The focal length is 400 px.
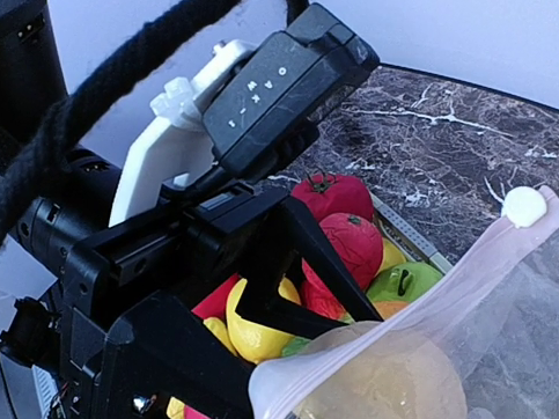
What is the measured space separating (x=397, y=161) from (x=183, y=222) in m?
0.44

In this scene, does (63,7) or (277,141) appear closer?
(277,141)

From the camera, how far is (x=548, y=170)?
1.352 feet

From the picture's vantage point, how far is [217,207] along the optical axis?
14.8 centimetres

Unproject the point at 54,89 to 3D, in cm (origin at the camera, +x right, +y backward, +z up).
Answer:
(-8.3, -12.8, 4.6)

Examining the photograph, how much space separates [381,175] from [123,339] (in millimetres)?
480

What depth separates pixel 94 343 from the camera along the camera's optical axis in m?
0.10

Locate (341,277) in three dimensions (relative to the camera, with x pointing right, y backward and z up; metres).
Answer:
(0.027, -0.169, -0.029)

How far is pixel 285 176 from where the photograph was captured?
0.60m

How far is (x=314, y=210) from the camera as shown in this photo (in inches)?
13.90

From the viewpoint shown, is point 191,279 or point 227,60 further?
point 191,279

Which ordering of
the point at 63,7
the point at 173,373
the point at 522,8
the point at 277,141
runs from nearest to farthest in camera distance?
the point at 173,373, the point at 277,141, the point at 522,8, the point at 63,7

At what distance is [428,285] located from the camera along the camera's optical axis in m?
0.29

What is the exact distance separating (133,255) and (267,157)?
4.9 cm

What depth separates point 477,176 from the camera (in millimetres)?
453

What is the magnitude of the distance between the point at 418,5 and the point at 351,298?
0.57 meters

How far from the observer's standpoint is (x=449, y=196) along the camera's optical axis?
17.84 inches

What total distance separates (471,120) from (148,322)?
550 mm

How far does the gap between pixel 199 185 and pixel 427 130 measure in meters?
0.48

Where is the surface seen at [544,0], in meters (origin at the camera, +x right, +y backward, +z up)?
(0.345, -0.389, 0.275)

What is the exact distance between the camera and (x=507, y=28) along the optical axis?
466mm

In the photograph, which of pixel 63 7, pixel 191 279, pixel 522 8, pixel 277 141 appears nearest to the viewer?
pixel 277 141

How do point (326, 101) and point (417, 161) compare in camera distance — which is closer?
point (326, 101)
